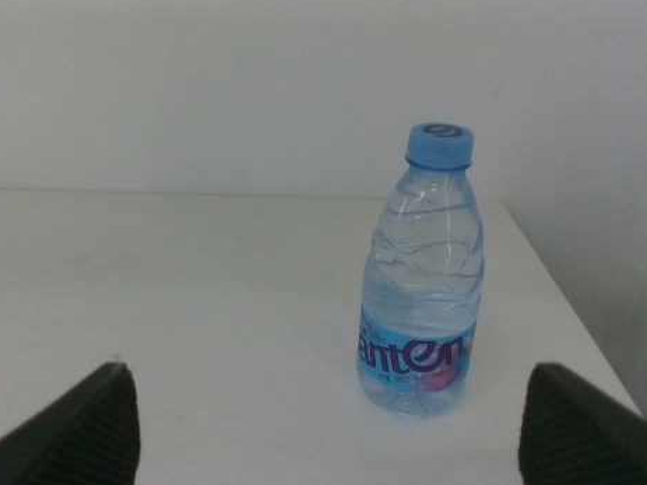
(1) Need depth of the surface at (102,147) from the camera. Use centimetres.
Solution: Maybe 63.5 cm.
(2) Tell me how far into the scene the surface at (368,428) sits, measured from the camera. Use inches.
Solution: Roughly 14.7 in.
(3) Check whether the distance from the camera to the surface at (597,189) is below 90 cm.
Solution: yep
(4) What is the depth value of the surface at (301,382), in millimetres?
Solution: I'd say 403 mm.
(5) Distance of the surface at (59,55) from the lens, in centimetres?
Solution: It's about 58.9 cm away.
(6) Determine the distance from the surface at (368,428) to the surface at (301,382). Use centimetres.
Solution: Around 5.4 cm.
